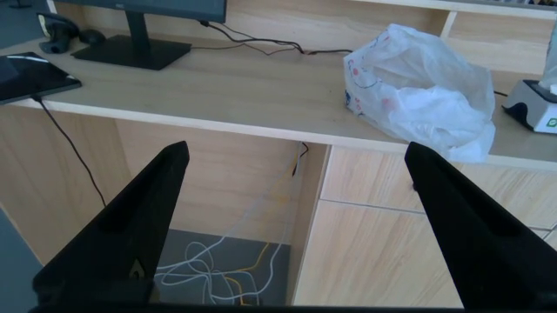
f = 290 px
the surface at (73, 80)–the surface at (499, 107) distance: 84.8 centimeters
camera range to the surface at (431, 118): 41.1 centimeters
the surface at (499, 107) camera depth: 61.3 centimeters
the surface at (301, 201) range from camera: 96.6 centimeters
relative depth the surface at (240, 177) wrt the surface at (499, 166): 67.0 centimeters
